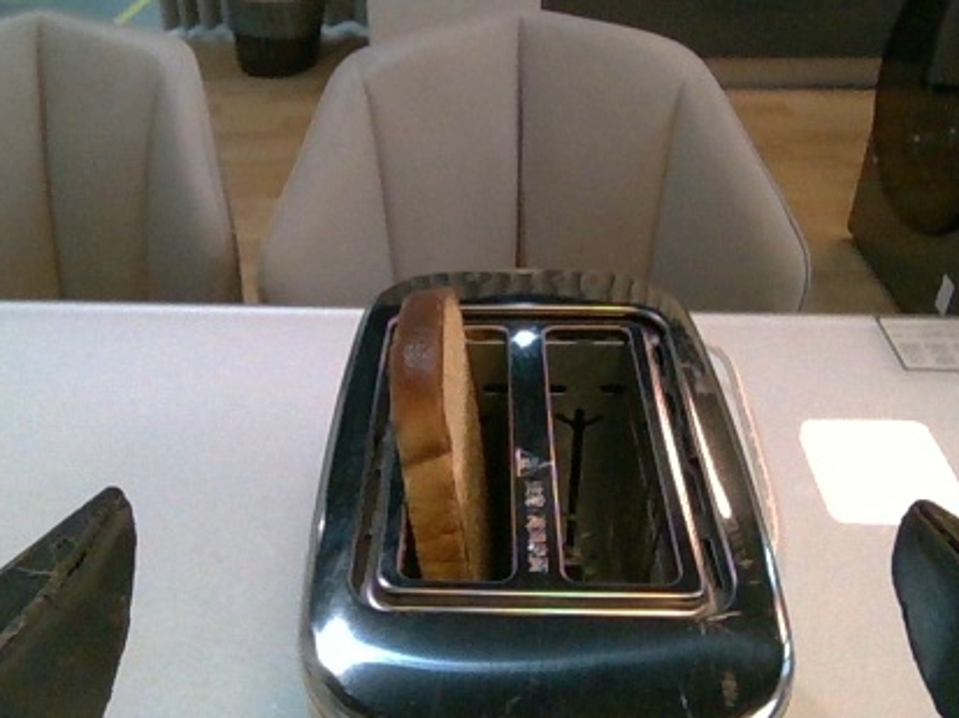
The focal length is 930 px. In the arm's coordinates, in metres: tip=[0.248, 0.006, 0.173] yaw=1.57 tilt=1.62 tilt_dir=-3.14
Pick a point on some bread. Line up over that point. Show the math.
Bread: at (437, 438)
Where the gripper would land: below the picture
Error right in the picture ≈ -0.012 m
Error up in the picture ≈ 0.181 m
Picture right, in the arm's axes = (cos(yaw), sin(yaw)) = (cos(1.57), sin(1.57)) = (0.001, 1.000)
Picture up, in the arm's axes = (-sin(yaw), cos(yaw)) = (-1.000, 0.001)
Move = error right × picture right + error up × picture up = -0.012 × (0.001, 1.000) + 0.181 × (-1.000, 0.001) = (-0.181, -0.012) m
Goal = tip + move = (0.248, 0.006) + (-0.181, -0.012) = (0.067, -0.006) m
Distance to move = √((-0.181)² + (-0.012)²) = 0.181 m
Lined up before moving (within 0.02 m)? 0.181 ≥ 0.02, so no
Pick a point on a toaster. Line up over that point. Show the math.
Toaster: at (539, 528)
Where the gripper would land: below the picture
Error right in the picture ≈ 0.021 m
Error up in the picture ≈ 0.165 m
Picture right, in the arm's axes = (cos(yaw), sin(yaw)) = (cos(1.57), sin(1.57)) = (0.001, 1.000)
Picture up, in the arm's axes = (-sin(yaw), cos(yaw)) = (-1.000, 0.001)
Move = error right × picture right + error up × picture up = 0.021 × (0.001, 1.000) + 0.165 × (-1.000, 0.001) = (-0.165, 0.021) m
Goal = tip + move = (0.248, 0.006) + (-0.165, 0.021) = (0.083, 0.027) m
Distance to move = √((-0.165)² + 0.021²) = 0.166 m
Lined up before moving (within 0.02 m)? 0.166 ≥ 0.02, so no
